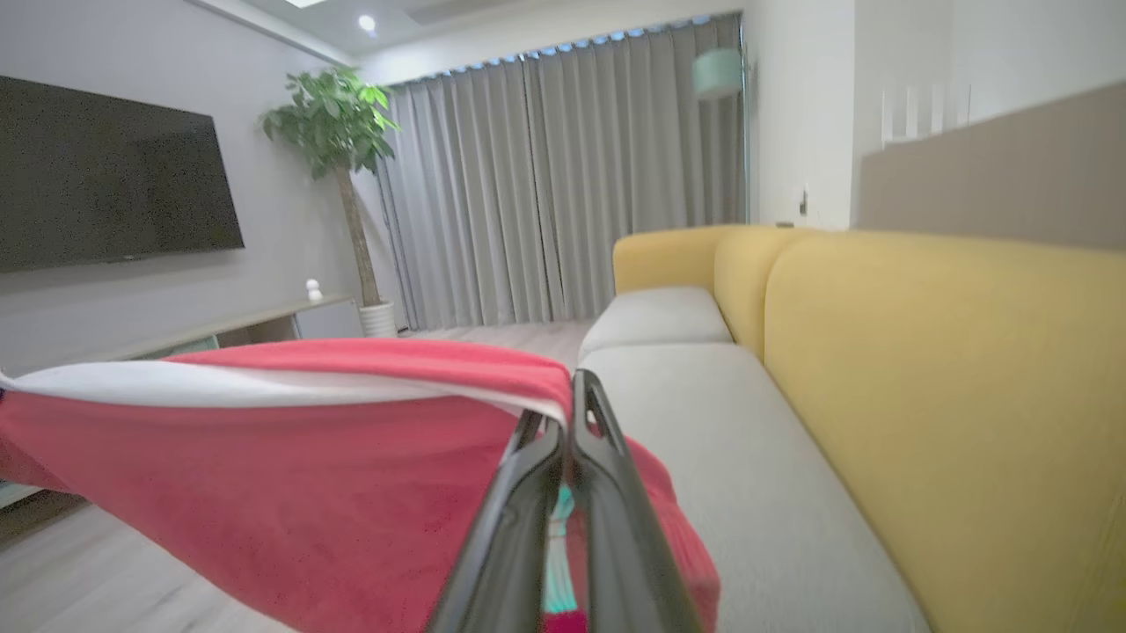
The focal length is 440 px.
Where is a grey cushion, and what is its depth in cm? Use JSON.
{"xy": [662, 315], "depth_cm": 185.9}
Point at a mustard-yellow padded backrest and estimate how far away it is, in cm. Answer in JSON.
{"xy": [947, 339], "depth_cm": 47.3}
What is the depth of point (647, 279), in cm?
274.0
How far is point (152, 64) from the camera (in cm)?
200.7
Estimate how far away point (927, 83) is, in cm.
122.7
